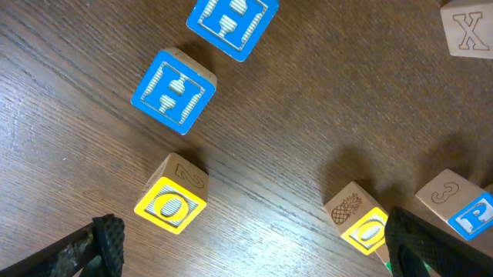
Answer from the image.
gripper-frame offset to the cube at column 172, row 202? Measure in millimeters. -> 41 mm left, then 21 mm down, then 39 mm forward
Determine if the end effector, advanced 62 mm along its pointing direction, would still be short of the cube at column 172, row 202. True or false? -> false
